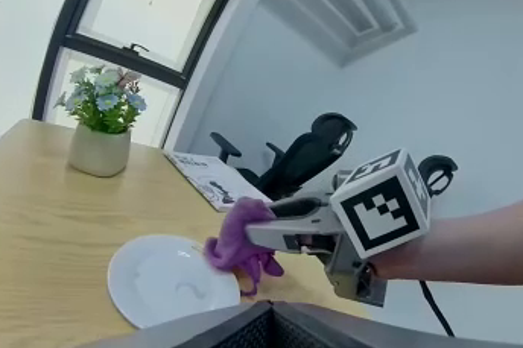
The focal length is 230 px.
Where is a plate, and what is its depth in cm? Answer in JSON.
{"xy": [158, 278], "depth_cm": 23.9}
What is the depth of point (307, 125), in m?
1.930
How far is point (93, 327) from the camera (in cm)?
15.7
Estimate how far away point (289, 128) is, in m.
1.851
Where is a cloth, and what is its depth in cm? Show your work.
Pixel: (230, 251)
Edges: (223, 220), (281, 275)
Apparent size = sqrt((281 - 223)^2 + (275 - 220)^2) = 80 px
Real size: about 10.4 cm
Distance from the camera = focal length * real size / apparent size = 230 * 10.4 / 80 = 29.9 cm
